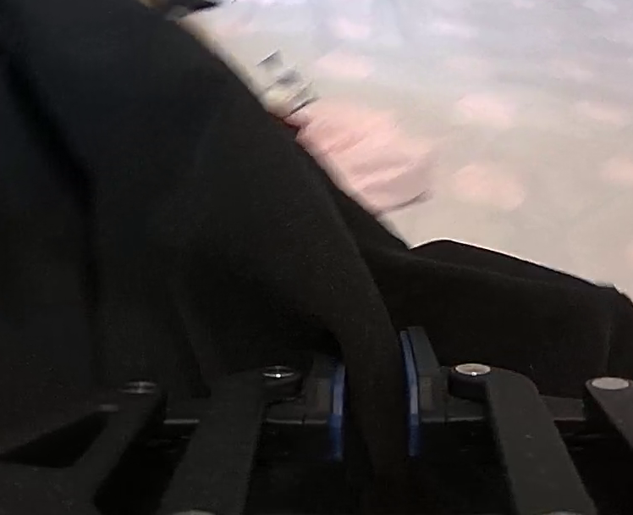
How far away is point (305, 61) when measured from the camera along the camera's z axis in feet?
2.40

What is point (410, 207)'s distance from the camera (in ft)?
1.72

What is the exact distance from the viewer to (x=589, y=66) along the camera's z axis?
0.81m

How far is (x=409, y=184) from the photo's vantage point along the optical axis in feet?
1.68

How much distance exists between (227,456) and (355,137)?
1.538 ft

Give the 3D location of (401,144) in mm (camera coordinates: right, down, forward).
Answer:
(71, -94, 517)

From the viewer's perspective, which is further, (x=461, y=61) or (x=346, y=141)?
(x=461, y=61)

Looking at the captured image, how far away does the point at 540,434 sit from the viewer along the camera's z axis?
0.08 meters

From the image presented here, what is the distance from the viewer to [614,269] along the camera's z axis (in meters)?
0.48

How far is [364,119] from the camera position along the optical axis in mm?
543

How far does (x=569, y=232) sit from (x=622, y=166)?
0.16 m

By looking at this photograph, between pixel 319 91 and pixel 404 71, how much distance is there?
0.420ft

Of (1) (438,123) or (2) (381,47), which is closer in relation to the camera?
(1) (438,123)

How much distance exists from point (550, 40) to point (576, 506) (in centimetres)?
94.2

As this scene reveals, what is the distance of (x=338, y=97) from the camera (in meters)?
0.67

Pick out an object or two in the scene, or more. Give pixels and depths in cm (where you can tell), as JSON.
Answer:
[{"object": "small pink garment", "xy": [367, 160], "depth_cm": 50.4}, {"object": "bed", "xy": [546, 101], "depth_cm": 70.9}, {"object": "black garment", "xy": [37, 179]}]

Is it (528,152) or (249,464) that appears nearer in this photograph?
(249,464)

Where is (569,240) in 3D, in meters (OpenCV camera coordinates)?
(0.214, -0.011, 0.507)
